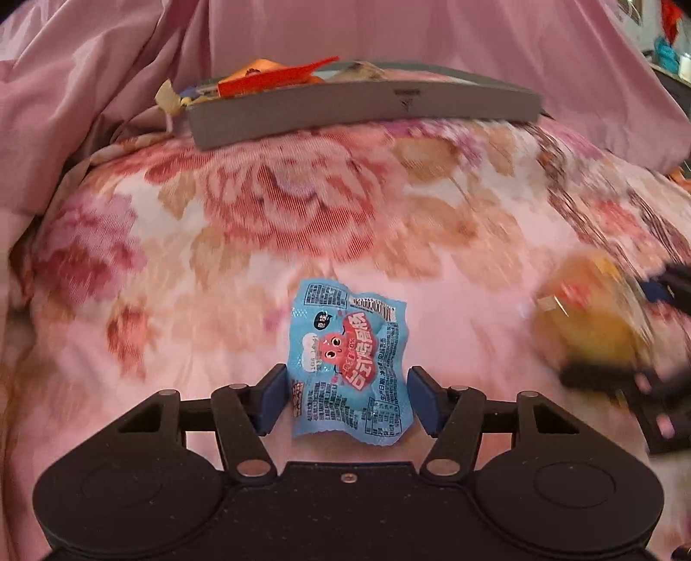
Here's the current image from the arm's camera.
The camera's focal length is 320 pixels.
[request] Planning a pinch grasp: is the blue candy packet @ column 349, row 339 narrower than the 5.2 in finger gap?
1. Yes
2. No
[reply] 1
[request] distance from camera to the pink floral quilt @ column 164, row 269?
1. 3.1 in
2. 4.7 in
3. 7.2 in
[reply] 3
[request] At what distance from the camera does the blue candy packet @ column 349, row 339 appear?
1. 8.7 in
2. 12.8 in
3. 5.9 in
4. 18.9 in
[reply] 3
